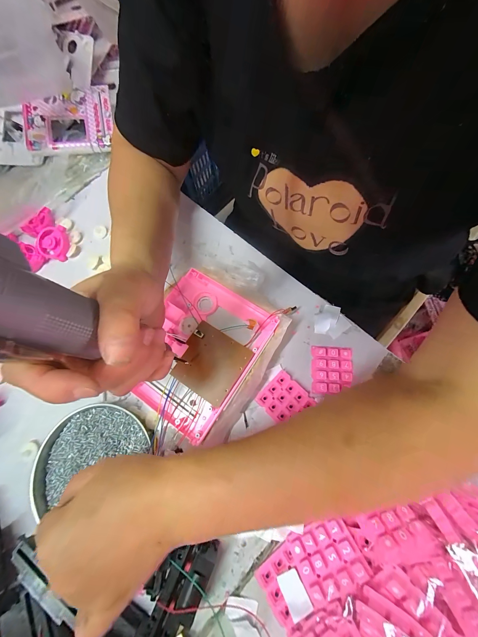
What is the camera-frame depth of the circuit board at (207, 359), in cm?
27.0
